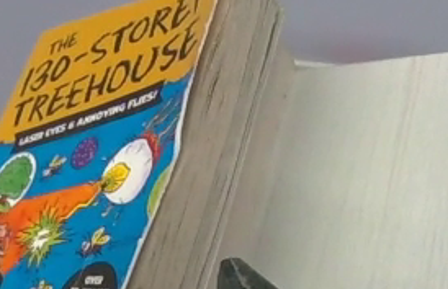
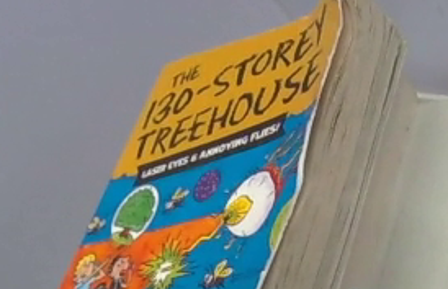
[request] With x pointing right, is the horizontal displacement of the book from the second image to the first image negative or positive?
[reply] negative
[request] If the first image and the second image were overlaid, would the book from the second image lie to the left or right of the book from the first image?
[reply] right
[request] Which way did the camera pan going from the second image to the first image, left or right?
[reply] right
